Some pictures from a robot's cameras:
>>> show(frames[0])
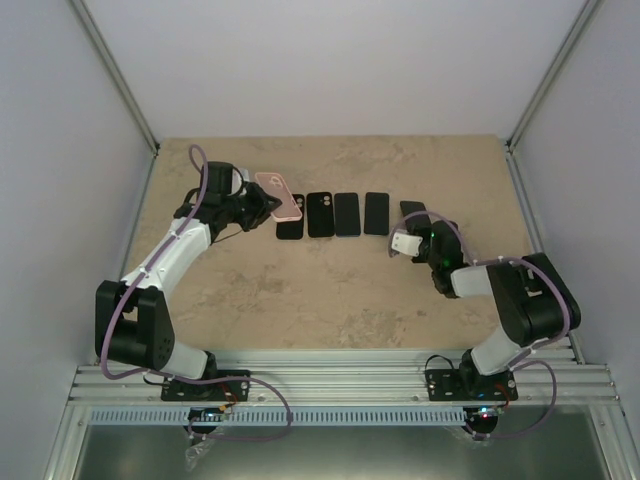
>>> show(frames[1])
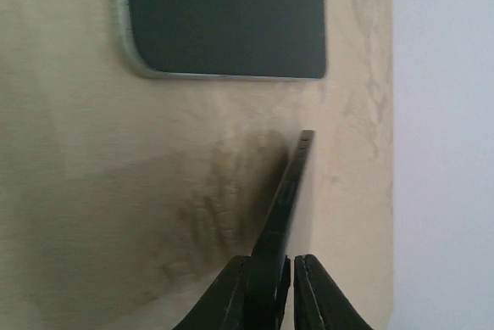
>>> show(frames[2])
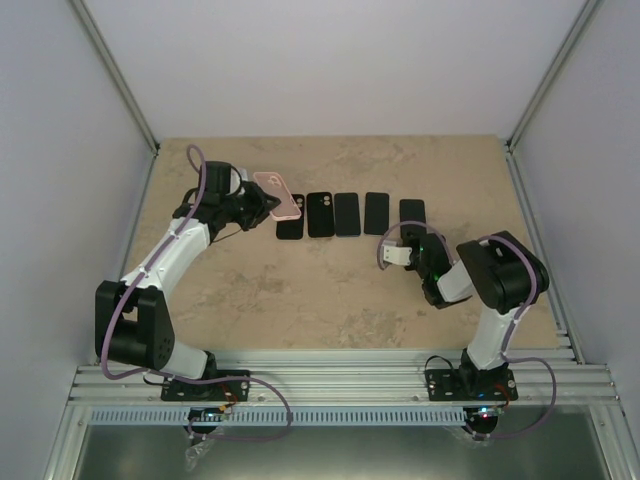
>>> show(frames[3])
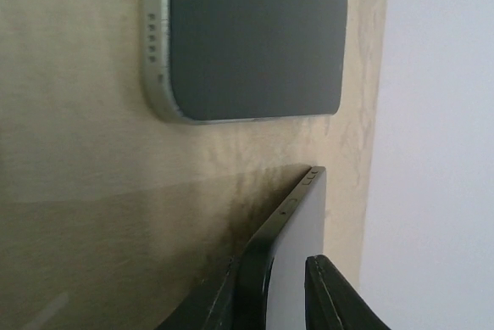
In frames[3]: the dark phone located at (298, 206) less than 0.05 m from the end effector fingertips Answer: yes
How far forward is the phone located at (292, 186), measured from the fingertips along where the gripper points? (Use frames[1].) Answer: Around 0.037 m forward.
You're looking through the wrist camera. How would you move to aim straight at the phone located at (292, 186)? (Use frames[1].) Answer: Go 0.007 m right and 0.007 m up.
